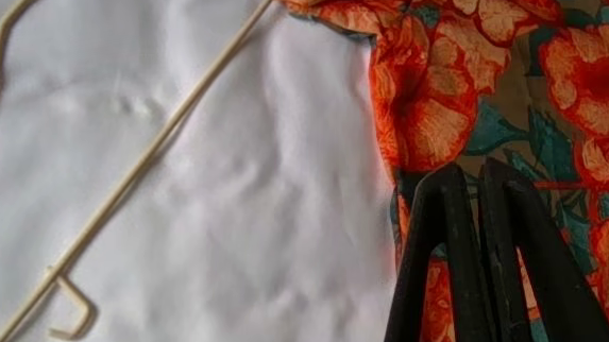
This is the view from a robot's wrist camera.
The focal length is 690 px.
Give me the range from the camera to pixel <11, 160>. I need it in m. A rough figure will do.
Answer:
0.38
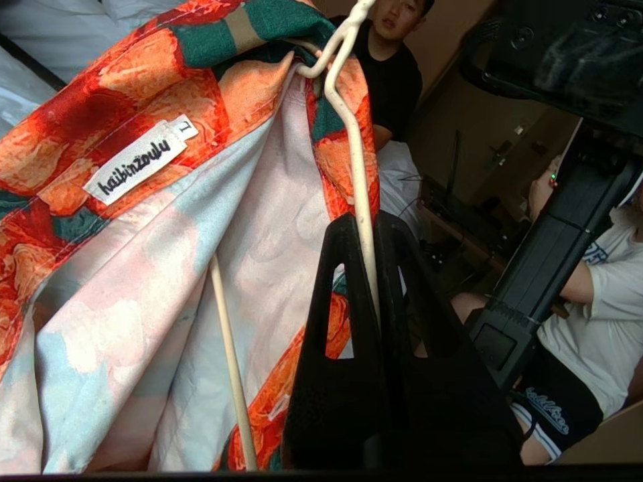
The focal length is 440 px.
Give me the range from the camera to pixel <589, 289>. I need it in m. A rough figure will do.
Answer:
1.08
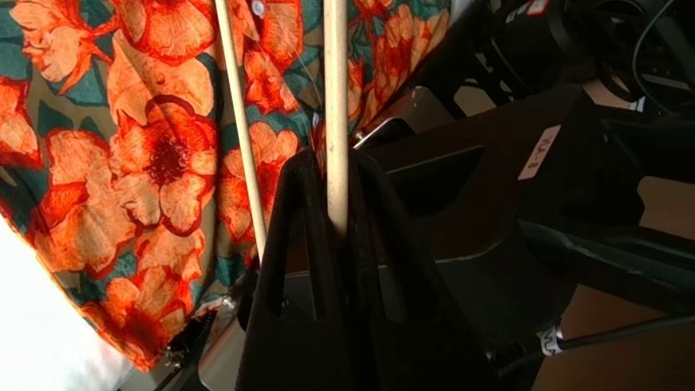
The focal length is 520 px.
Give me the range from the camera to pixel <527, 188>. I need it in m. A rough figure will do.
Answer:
0.27
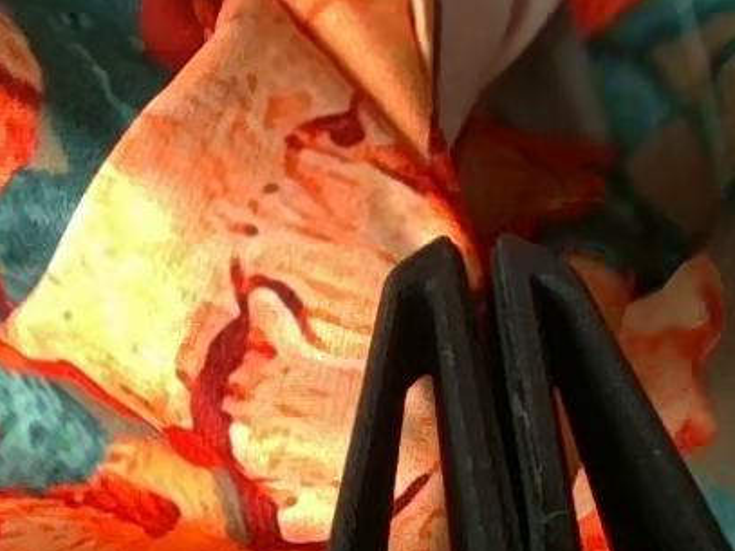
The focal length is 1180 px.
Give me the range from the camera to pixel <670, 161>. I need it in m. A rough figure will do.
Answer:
0.22
